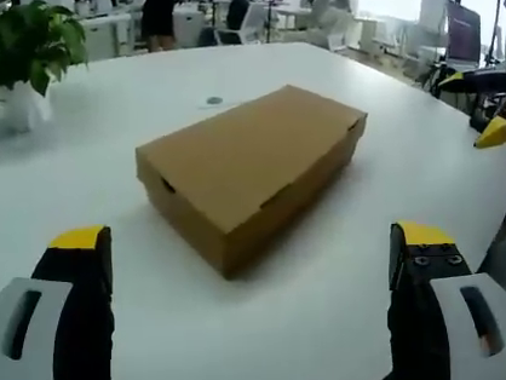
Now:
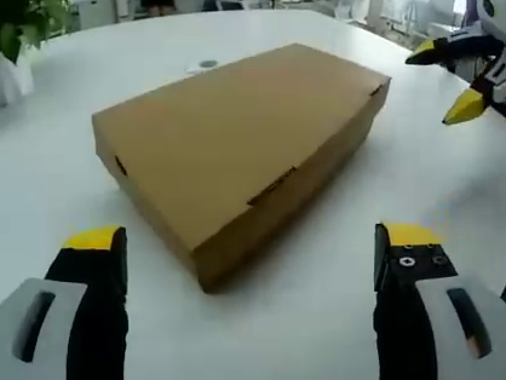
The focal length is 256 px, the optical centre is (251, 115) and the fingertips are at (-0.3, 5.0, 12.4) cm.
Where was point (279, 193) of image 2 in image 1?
[279, 201]
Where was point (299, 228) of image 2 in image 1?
[296, 230]
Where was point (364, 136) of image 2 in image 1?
[348, 158]
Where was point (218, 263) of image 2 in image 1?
[236, 253]
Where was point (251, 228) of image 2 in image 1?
[260, 227]
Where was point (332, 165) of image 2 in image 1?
[320, 182]
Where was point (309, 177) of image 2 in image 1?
[302, 190]
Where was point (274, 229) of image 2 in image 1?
[276, 230]
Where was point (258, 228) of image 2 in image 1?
[266, 227]
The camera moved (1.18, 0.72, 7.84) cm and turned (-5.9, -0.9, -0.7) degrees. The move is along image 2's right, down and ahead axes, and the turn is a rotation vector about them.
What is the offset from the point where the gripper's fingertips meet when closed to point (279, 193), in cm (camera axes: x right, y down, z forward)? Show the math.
Same point in image 1: (279, 201)
Lens distortion: too large to triangulate
Estimated depth ≈ 15.3 cm
Right of the camera = (x - centre x) · depth / focal length = (279 - 251) · 15.3 / 256 = 1.7 cm
Down from the camera = (y - centre y) · depth / focal length = (193 - 115) · 15.3 / 256 = 4.7 cm
From the fingertips = (right, down, depth) - fingertips = (1.7, 4.7, 15.3) - (-0.3, 5.0, 12.4) = (2.0, -0.3, 2.9) cm
Would closing now pinch that exact spot? no
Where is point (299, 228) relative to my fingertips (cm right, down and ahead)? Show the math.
Same point in image 1: (296, 230)
Lens distortion: too large to triangulate
Estimated depth ≈ 21.5 cm
Right of the camera ≈ 4.4 cm
Down from the camera ≈ 10.3 cm
From the fingertips = (right, down, depth) - fingertips = (4.4, 10.3, 21.5) - (-0.3, 5.0, 12.4) = (4.7, 5.3, 9.1) cm
Would closing now pinch that exact spot? no
